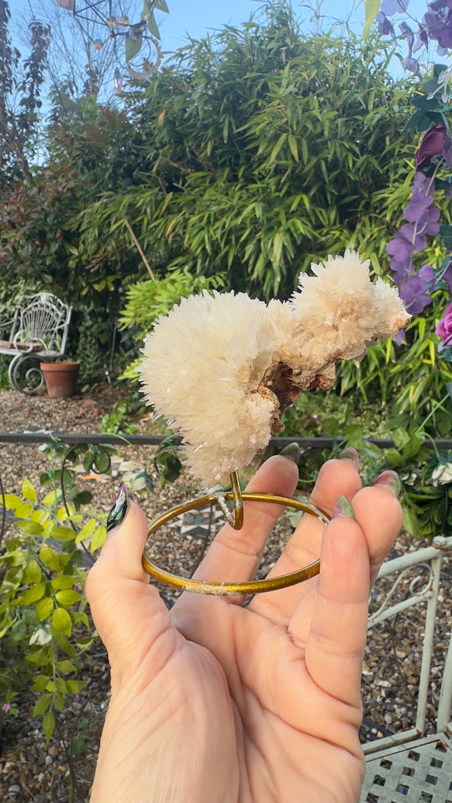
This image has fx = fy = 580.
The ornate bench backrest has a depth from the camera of 4.61 metres.
